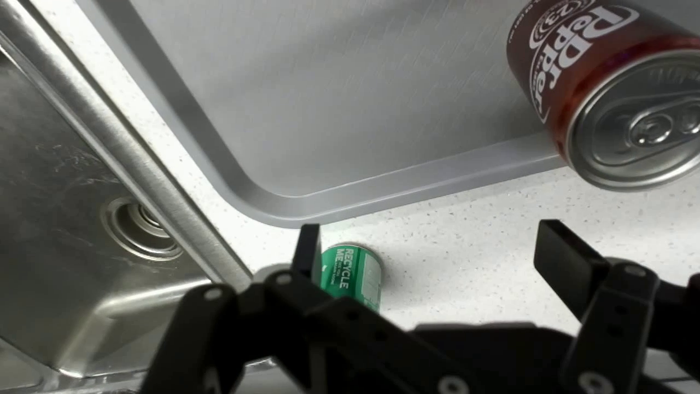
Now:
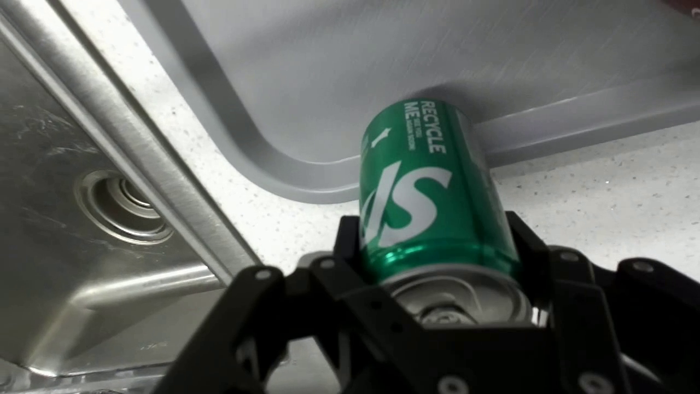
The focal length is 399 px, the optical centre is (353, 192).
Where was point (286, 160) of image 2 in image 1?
[267, 194]
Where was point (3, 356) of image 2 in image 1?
[37, 358]
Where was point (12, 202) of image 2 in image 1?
[48, 224]
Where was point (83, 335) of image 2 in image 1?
[106, 341]
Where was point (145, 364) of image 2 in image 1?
hidden
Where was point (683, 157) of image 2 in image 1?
[574, 190]
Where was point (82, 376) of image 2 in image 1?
[104, 377]
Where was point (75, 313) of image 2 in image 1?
[99, 322]
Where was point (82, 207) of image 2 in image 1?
[107, 229]
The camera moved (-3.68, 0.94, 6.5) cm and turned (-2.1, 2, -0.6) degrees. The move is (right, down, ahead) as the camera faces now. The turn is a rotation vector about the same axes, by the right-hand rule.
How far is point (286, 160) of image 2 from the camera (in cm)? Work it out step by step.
In image 1: (267, 194)
Lens distortion: small
Corrected for the turn = (267, 194) rotated by (2.1, -2, 0.6) degrees = (252, 178)
Parallax in x = 252 - 286 = -34 px
Pixels from centre = 252 - 353 = -101 px
Depth = (focal length × move right - pixels from centre × move ahead) / parallax = (399 × (-3.68) - (-101) × 6.5) / (-34) = (-1468.32 - (-656.5)) / (-34) = -811.82 / (-34) = 23.9 cm
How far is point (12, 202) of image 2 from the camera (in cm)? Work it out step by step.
In image 1: (48, 224)
Lens distortion: small
Corrected for the turn = (48, 224) rotated by (2.1, -2, 0.6) degrees = (26, 207)
Parallax in x = 26 - 12 = 14 px
Pixels from centre = 26 - 353 = -327 px
Depth = (focal length × move right - pixels from centre × move ahead) / parallax = (399 × (-3.68) - (-327) × 6.5) / 14 = (-1468.32 - (-2125.5)) / 14 = 657.18 / 14 = 46.9 cm
